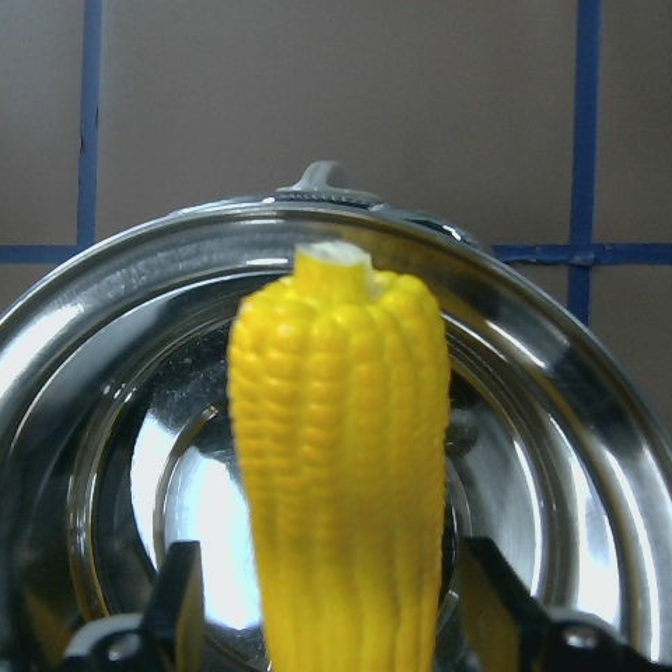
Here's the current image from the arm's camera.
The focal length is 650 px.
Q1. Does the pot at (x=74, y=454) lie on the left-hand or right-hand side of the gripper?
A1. left

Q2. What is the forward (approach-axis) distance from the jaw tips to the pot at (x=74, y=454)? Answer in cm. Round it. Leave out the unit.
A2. 9

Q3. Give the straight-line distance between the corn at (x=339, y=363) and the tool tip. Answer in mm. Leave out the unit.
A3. 54

